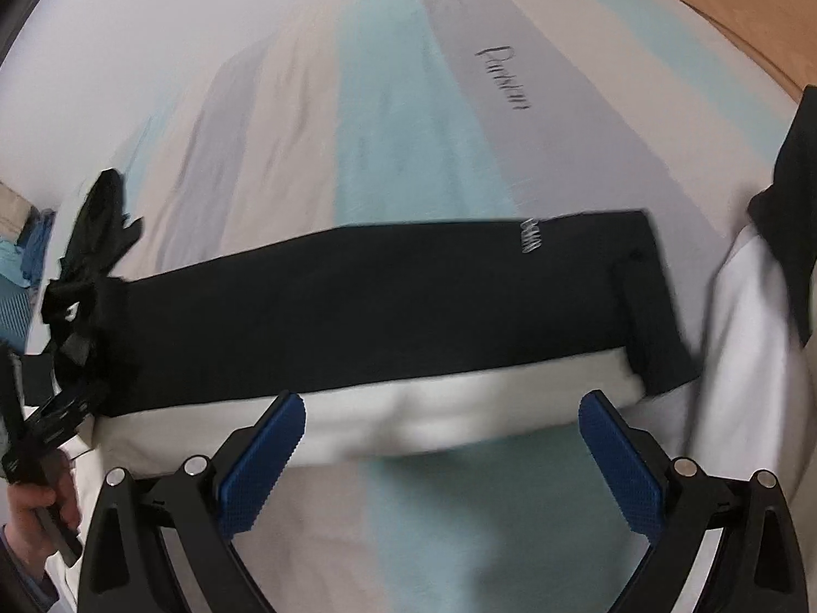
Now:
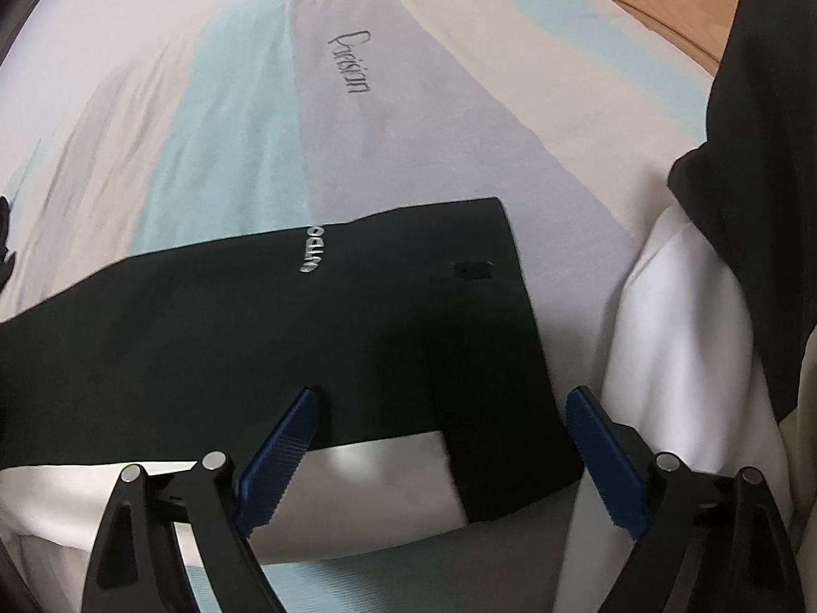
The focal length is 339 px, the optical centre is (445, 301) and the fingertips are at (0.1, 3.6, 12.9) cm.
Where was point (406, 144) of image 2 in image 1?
[574, 160]
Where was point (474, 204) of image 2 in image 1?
[634, 213]
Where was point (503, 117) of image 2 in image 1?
[637, 142]
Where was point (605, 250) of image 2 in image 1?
[707, 251]
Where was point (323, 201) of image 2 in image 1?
[525, 199]
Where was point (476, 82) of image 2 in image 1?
[613, 108]
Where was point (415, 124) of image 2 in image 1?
[577, 144]
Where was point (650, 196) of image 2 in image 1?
[738, 213]
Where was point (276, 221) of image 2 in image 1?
[487, 210]
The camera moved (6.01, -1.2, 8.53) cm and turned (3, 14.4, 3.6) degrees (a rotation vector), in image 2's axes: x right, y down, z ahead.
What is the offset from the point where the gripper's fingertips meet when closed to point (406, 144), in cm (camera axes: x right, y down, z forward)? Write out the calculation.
Same point in image 1: (574, 160)
Lens distortion: too large to triangulate
Depth: about 19.6 cm
Right of the camera: about -2.5 cm
Down from the camera: about -10.0 cm
From the fingertips = (right, down, depth) - fingertips = (-2.5, -10.0, 19.6) - (0.1, 3.6, 12.9) = (-2.6, -13.6, 6.7) cm
Between the fingers? no
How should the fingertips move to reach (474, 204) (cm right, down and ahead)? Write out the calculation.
Same point in image 1: (634, 213)
Lens distortion: too large to triangulate
Depth: about 15.4 cm
Right of the camera: about 1.3 cm
Down from the camera: about -4.6 cm
From the fingertips = (right, down, depth) - fingertips = (1.3, -4.6, 15.4) - (0.1, 3.6, 12.9) = (1.2, -8.2, 2.5) cm
Between the fingers? no
